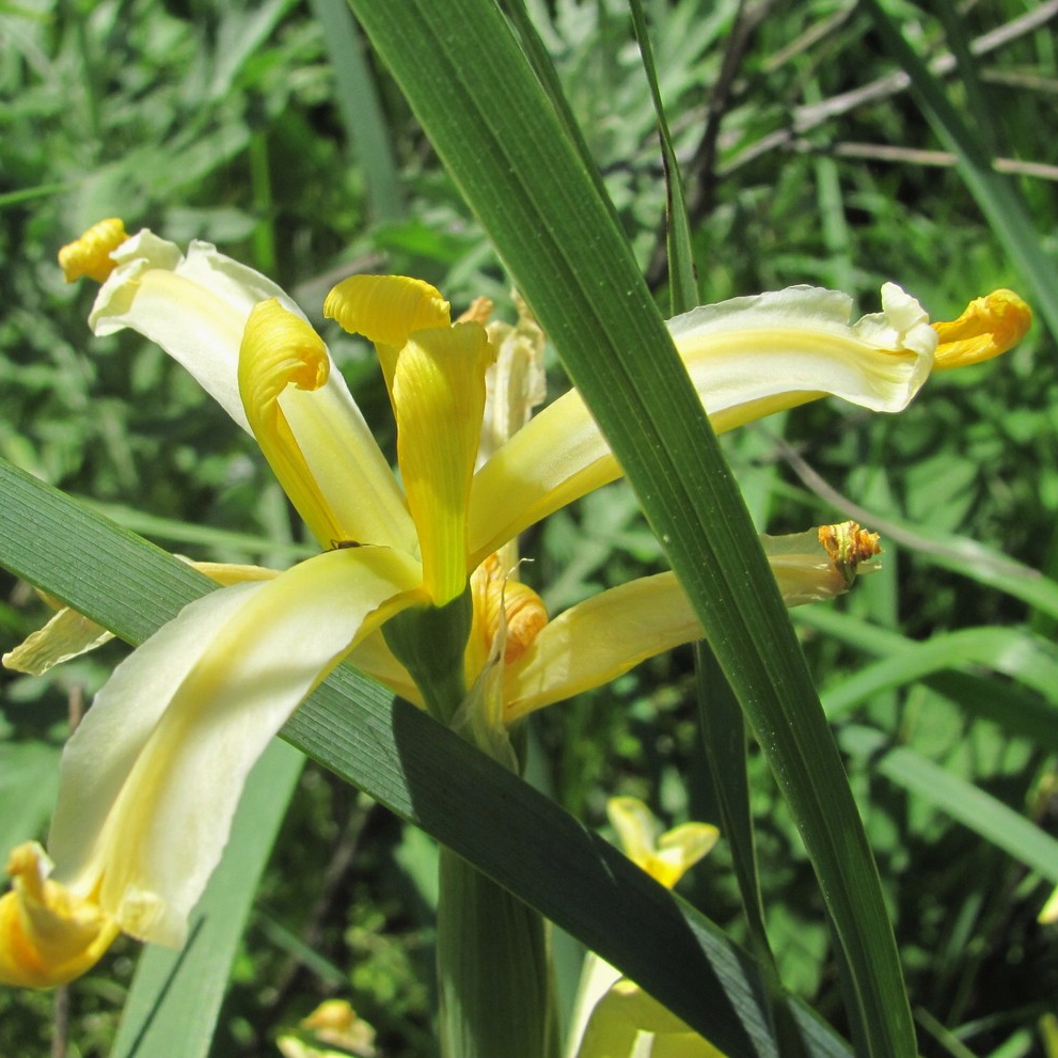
Guess how far the curled petal tip at (41, 927) is from the lens. (in mm) Return JSON.
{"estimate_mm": 159}

What's the camera depth reading for the iris petal at (203, 729)? (in mm) Return JSON.
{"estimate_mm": 161}

24 mm: is the iris petal at (203, 729) wider than that? Return JSON.
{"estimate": false}

